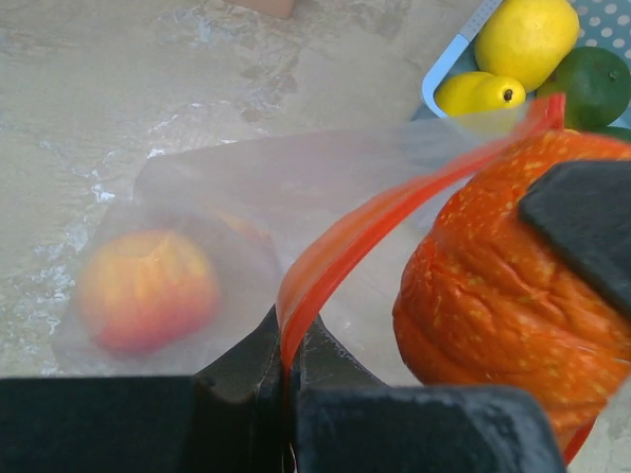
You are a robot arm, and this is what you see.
Determine whether the point at (614, 23) is positioned at a distance of less than 600 mm from the camera. True or false?
true
Distance from the point at (214, 420) to the point at (614, 23)?
464 mm
distance from camera to the point at (103, 269)?
293 mm
Distance from the point at (127, 314) to the point at (608, 60)?
441 mm
Depth to the point at (608, 60), please.
349 mm
farther from camera: the point at (127, 314) or the point at (356, 366)?
the point at (127, 314)
Need depth of the point at (214, 420) from the camera.
41 mm
Depth of the point at (66, 229) from the viewer?
294 mm
